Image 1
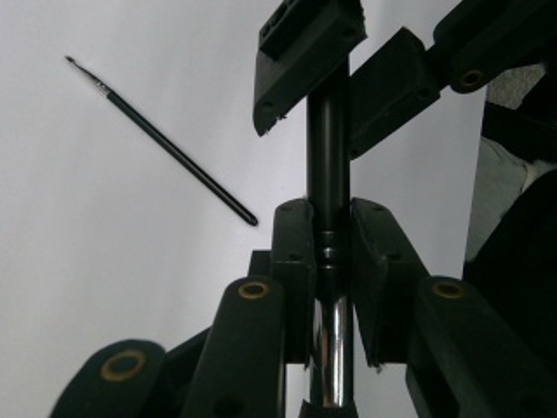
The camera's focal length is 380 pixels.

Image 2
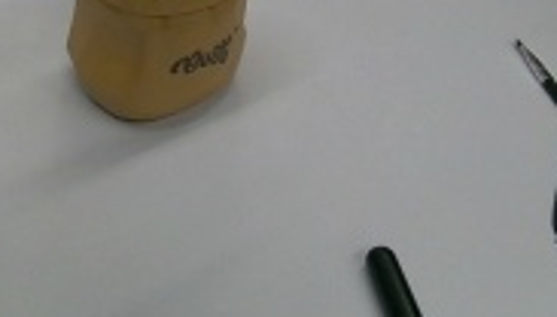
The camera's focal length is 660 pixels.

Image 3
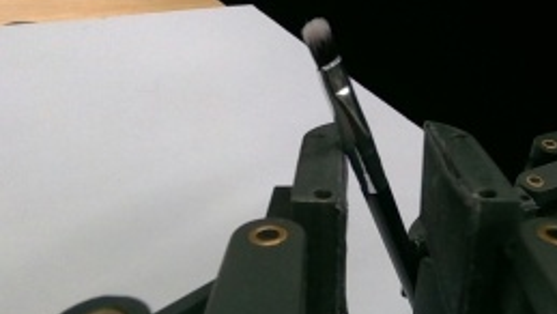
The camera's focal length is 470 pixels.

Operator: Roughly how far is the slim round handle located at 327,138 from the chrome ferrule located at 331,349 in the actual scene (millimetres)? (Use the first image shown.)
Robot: 49 mm.
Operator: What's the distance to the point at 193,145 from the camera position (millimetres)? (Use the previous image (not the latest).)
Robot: 300 mm.
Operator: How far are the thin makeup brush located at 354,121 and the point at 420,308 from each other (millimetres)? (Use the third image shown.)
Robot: 61 mm.
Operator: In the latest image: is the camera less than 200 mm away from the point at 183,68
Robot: No.
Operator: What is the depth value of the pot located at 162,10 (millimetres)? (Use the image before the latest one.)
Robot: 261 mm.
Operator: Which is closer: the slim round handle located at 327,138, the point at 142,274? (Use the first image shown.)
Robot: The slim round handle located at 327,138.
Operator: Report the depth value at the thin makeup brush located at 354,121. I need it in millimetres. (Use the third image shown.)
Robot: 89 mm.
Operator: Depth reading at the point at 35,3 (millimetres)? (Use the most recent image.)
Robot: 470 mm.
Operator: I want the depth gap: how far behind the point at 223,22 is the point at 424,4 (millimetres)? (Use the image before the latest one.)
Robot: 126 mm.
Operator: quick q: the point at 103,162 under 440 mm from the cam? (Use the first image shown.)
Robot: Yes.
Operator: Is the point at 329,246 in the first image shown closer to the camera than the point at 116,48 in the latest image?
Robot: Yes.
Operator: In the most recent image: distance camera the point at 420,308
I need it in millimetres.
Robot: 120 mm.
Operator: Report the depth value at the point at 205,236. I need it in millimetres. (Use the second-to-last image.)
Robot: 267 mm.
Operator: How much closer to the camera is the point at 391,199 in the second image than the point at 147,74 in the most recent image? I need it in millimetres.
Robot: 109 mm.
